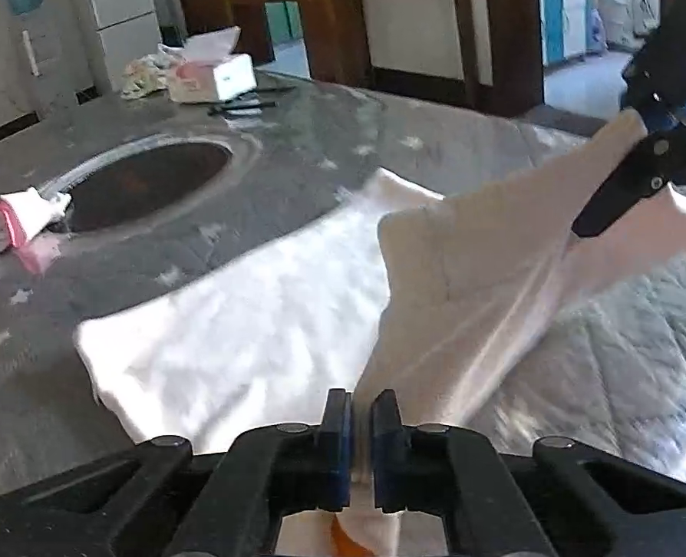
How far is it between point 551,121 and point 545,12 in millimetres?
834

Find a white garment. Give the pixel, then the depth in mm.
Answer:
(265,340), 335 mm

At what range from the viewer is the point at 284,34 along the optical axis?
4.35 m

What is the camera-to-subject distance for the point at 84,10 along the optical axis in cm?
363.0

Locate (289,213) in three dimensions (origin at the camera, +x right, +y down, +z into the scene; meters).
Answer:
(-0.046, -0.055, 0.487)

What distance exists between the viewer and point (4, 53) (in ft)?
11.74

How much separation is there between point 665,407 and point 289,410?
19.1 centimetres

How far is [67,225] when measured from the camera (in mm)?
566

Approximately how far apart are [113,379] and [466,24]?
241.1 centimetres

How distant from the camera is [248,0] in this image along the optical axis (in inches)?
85.45

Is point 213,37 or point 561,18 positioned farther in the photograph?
point 561,18

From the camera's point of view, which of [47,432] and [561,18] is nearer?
[47,432]

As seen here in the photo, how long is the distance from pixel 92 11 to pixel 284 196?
3959mm

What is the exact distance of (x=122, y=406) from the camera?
11.44 inches

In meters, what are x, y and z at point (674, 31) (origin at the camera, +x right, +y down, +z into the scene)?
(0.146, -0.108, 0.203)

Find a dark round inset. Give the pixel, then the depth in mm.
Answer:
(150, 182), 622 mm

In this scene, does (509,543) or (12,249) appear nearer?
(509,543)

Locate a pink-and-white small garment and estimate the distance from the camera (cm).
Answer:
[20, 225], 52.6 cm

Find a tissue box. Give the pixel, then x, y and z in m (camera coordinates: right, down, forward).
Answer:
[212, 75], at (-0.200, -0.307, 0.813)

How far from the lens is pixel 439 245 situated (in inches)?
7.74

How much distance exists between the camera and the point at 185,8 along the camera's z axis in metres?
4.19
